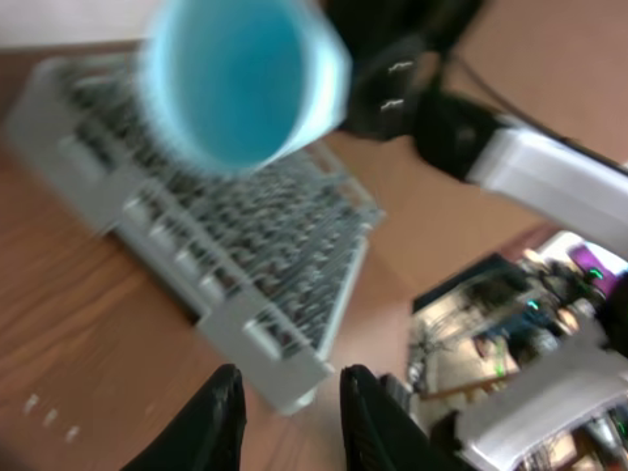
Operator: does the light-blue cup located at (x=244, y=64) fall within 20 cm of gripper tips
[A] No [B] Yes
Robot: [B]
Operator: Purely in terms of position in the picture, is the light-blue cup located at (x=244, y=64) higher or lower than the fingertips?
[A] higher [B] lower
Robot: [A]
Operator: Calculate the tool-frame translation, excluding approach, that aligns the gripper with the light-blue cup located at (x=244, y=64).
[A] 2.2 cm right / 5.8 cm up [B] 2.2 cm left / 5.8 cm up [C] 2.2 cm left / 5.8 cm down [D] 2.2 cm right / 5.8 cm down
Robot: [B]
